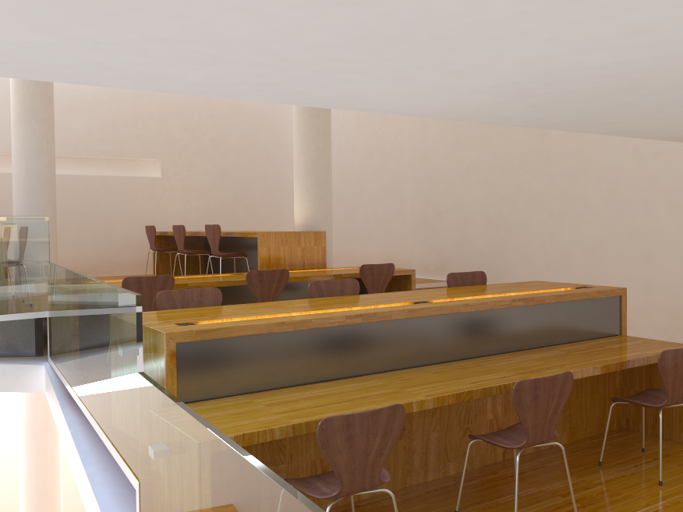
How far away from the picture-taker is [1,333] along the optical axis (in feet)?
18.4

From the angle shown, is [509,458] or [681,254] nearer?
[509,458]

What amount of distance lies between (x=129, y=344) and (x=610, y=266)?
4.81m

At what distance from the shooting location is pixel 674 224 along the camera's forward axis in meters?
5.84

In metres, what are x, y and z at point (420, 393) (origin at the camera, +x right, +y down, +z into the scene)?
(0.35, 0.61, 3.10)

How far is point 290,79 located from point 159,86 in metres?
0.18

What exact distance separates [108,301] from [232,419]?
1026 mm

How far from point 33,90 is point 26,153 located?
667mm

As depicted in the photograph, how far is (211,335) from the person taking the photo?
3.01m

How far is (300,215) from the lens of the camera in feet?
24.8

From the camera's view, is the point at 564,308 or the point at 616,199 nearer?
the point at 564,308

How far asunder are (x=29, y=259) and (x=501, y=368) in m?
3.85

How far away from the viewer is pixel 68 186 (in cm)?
912

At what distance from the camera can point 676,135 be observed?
1540 millimetres

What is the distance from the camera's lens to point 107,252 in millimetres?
9428

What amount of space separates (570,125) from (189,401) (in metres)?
2.15

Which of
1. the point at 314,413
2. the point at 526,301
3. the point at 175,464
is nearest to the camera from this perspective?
the point at 175,464

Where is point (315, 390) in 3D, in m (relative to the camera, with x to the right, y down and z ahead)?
(-0.12, 0.61, 3.18)

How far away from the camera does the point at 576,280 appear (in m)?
6.68

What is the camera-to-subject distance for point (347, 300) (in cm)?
405

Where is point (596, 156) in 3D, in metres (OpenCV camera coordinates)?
(2.37, -0.93, 6.44)

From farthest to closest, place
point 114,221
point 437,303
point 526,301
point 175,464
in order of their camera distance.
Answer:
point 114,221 → point 526,301 → point 437,303 → point 175,464
